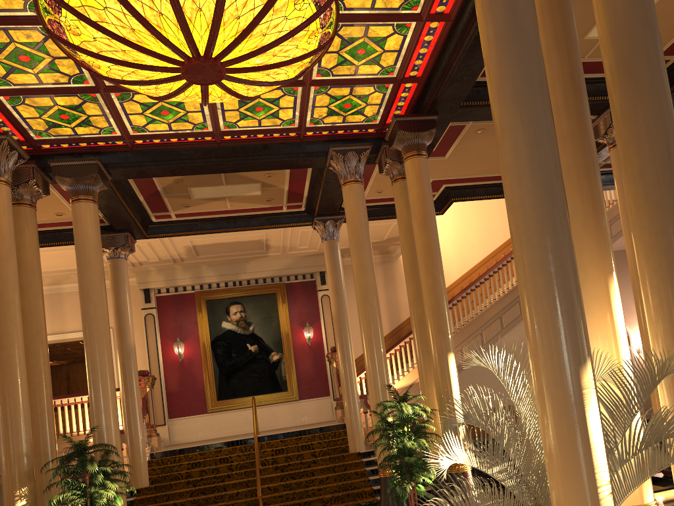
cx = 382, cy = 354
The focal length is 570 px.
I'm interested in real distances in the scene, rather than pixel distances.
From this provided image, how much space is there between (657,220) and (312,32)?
4442 mm

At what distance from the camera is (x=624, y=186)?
3.65 metres

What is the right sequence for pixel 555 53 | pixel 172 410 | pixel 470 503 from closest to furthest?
pixel 470 503
pixel 555 53
pixel 172 410

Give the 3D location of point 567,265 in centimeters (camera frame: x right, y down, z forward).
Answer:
(105, -51, 326)

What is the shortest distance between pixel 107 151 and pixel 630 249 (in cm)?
809

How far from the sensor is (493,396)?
13.9 meters

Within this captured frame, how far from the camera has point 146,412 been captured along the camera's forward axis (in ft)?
40.1

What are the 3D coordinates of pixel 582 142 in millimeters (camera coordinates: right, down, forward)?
(1482, -1595, 4300)

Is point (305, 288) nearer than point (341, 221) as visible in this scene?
No

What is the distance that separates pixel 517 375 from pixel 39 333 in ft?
23.0

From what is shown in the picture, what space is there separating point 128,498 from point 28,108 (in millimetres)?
6803

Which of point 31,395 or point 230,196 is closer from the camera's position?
point 31,395

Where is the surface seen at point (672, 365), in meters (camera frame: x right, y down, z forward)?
(1.73, 0.06, 3.40)

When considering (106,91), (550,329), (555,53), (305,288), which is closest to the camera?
(550,329)

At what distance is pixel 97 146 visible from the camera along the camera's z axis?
835 cm

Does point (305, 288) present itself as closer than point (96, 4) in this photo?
No

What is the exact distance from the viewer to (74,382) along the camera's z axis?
20.5 meters

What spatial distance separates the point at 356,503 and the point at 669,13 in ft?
27.8

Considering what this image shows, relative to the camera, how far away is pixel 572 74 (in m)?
4.34

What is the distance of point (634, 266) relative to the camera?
8927mm

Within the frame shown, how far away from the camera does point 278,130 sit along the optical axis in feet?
28.3

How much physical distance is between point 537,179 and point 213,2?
3.85 m

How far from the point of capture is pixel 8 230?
723 centimetres
